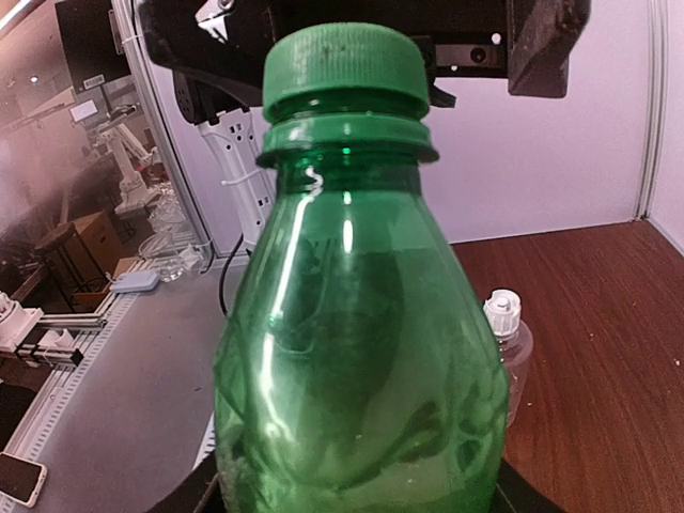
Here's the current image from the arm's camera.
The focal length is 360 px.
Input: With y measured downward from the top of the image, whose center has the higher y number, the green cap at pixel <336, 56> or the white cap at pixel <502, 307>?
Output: the white cap
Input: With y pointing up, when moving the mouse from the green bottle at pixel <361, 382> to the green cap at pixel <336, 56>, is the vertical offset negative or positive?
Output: positive
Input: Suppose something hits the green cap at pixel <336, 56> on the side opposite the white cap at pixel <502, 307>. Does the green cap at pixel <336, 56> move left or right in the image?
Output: right
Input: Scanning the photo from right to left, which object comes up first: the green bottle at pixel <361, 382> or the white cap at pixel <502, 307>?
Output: the white cap
